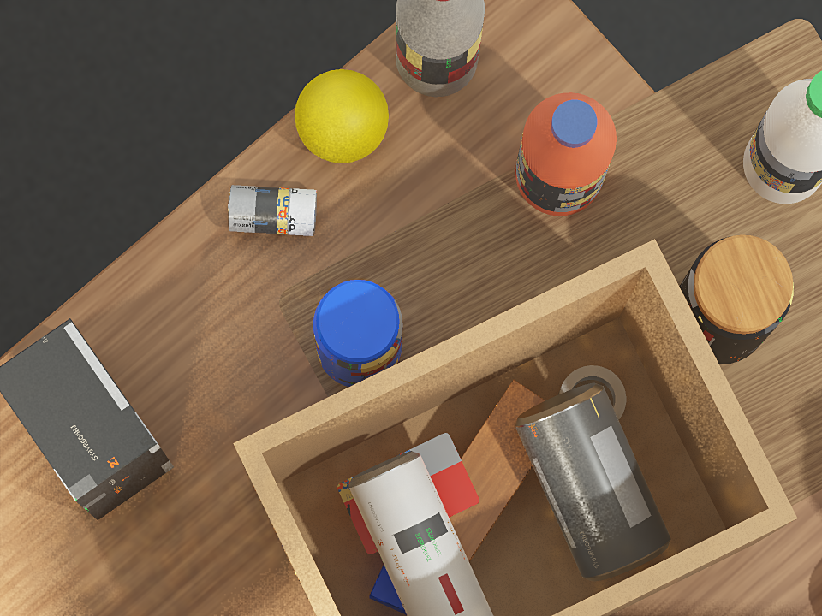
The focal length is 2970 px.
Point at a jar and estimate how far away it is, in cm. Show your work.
Position in the image: (357, 331)
Opposite edges: (316, 348), (399, 309)
Apparent size = √((399 - 316)² + (348 - 309)²) = 92 px
True size ≈ 6.4 cm
Depth = focal length · true size / apparent size = 2970 · 6.4 / 92 = 206.6 cm
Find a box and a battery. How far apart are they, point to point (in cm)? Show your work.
Box: pixel (81, 421), depth ≈ 194.7 cm
Battery: pixel (272, 210), depth ≈ 209.6 cm
Difference across the image ≈ 18.6 cm
Depth difference = 209.6 - 194.7 = 14.9 cm
Total distance = √(difference across the image² + depth difference²) = √(18.6² + 14.9²) = 23.8 cm
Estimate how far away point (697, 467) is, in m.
2.09
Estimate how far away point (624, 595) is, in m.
1.87
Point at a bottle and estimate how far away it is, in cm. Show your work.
Position in the image: (565, 153)
Opposite edges: (521, 141), (608, 166)
Apparent size = √((608 - 521)² + (166 - 141)²) = 91 px
True size ≈ 6.2 cm
Depth = focal length · true size / apparent size = 2970 · 6.2 / 91 = 202.4 cm
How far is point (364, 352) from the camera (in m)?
1.98
